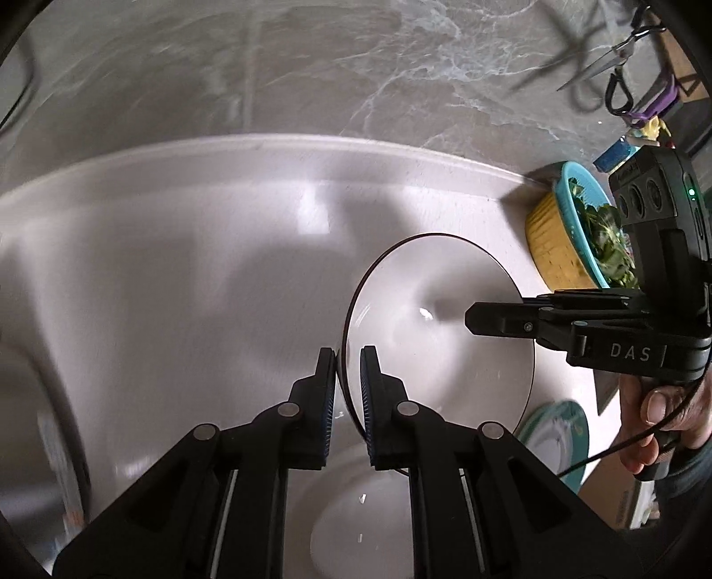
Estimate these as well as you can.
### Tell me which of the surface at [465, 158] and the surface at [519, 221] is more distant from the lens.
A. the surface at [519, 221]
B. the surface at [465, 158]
A.

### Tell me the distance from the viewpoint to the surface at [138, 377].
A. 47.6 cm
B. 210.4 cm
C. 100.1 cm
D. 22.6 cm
D.

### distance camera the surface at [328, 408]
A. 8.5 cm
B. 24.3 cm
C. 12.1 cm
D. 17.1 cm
A.

